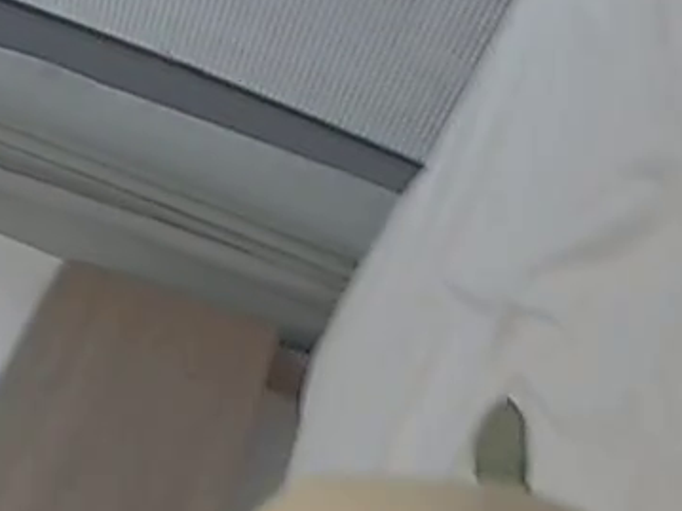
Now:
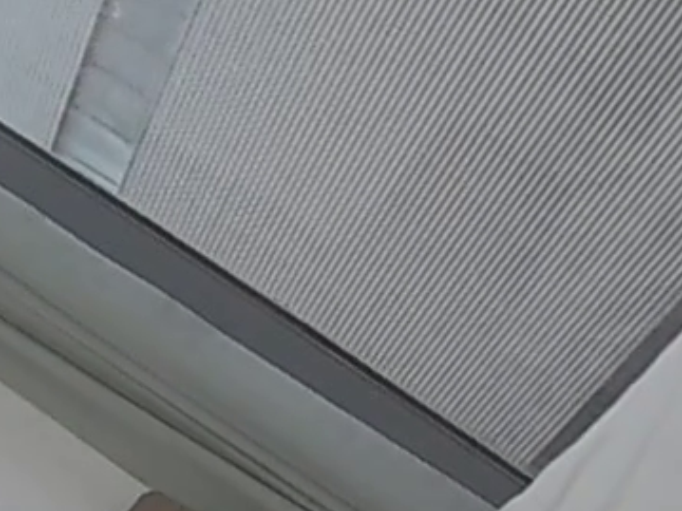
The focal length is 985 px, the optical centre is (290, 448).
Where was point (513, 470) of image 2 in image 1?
[418, 161]
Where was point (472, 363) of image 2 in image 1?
[369, 74]
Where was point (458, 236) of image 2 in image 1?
out of view
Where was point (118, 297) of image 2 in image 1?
out of view
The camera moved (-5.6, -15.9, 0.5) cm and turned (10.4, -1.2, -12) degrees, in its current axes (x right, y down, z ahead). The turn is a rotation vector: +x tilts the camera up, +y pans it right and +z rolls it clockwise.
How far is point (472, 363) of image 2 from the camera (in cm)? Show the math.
Match in image 1: (369, 74)
Lens distortion: too large to triangulate
Depth ≈ 173.7 cm
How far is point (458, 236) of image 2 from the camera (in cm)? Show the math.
Match in image 1: out of view, so can't triangulate
Depth ≈ 160.9 cm
